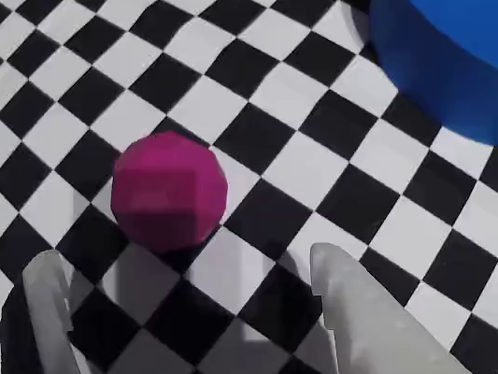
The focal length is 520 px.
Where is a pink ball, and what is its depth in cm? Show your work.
Pixel: (169, 183)
Edges: (115, 167), (220, 219)
Size in the image = √((220 − 115)² + (219 − 167)²) = 117 px
Actual size ≈ 3.2 cm
Distance = focal length × actual size ÷ size in the image = 520 × 3.2 ÷ 117 = 14.2 cm
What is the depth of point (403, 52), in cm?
16.1
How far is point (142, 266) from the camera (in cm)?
15.3
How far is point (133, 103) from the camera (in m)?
0.177
